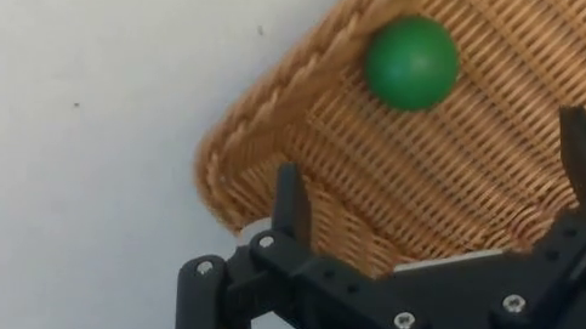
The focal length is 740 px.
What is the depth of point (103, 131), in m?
0.422
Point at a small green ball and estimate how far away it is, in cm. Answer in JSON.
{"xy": [413, 62], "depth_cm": 33.0}
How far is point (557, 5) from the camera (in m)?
0.352
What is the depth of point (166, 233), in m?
0.462
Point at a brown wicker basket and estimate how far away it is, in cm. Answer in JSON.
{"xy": [314, 107], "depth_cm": 38.9}
